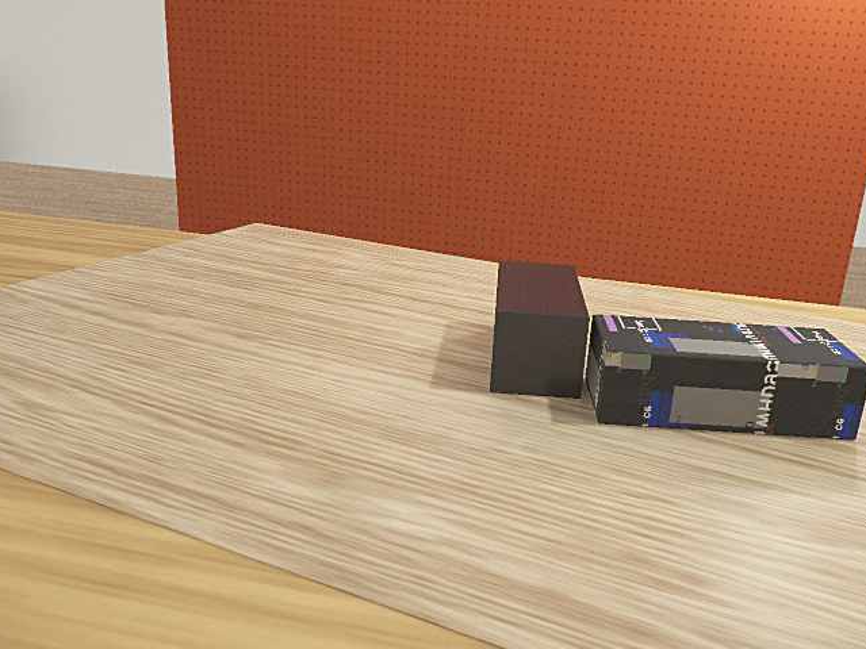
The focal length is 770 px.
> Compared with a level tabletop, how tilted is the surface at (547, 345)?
90°
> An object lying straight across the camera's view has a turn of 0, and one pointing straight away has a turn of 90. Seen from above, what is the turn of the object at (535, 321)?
84°
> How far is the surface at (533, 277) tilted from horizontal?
0°
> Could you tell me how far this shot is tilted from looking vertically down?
71°
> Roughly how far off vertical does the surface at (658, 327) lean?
90°
